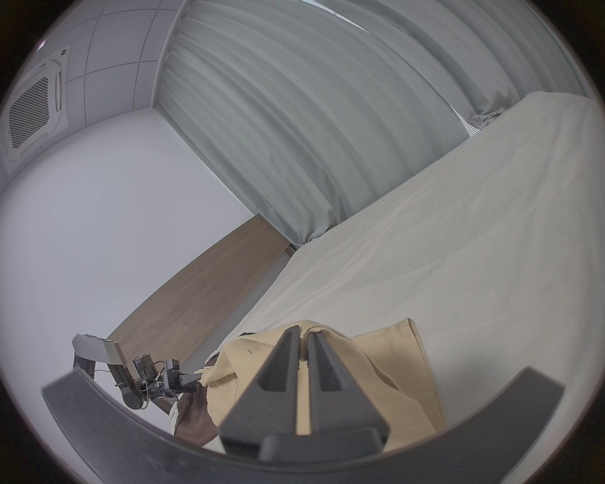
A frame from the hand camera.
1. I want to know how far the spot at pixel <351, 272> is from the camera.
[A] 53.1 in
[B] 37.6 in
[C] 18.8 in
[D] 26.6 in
C
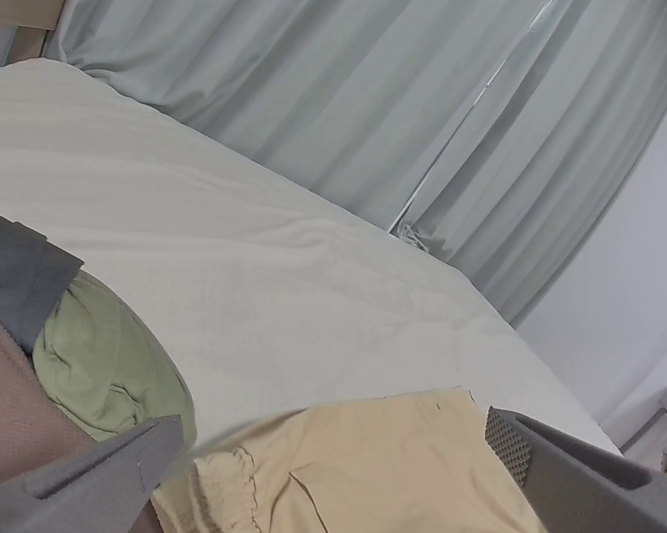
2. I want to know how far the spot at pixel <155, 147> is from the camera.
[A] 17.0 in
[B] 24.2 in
B
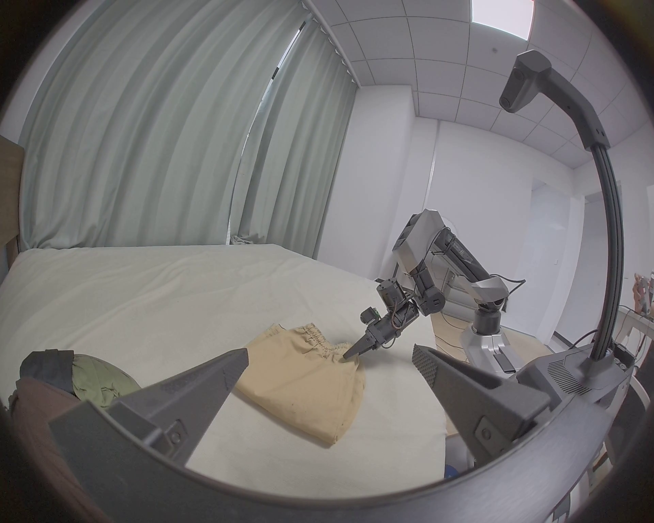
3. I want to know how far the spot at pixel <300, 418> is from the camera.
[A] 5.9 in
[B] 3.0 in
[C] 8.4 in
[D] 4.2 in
C
